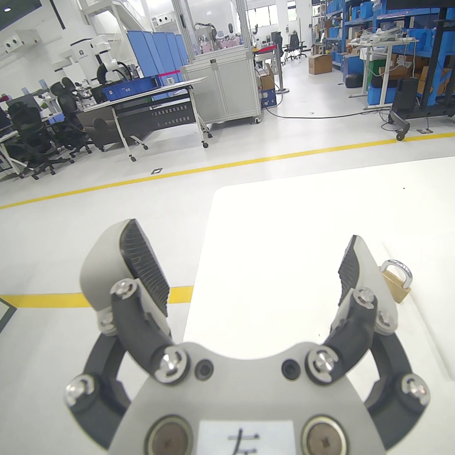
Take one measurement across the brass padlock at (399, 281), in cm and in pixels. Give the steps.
Real span ≈ 4.9 cm
Opposite edges: (390, 259), (406, 295)
Apparent span = √((406 - 390)² + (295 - 259)²) = 39 px
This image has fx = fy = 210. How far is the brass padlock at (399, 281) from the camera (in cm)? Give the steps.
Depth = focal length × real span / apparent span = 210 × 4.9 / 39 = 26.4 cm
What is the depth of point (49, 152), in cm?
311.0
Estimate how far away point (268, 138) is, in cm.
256.3
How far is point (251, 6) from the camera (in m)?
4.762
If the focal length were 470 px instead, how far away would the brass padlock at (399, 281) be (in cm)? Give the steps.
Depth = focal length × real span / apparent span = 470 × 4.9 / 39 = 59.1 cm
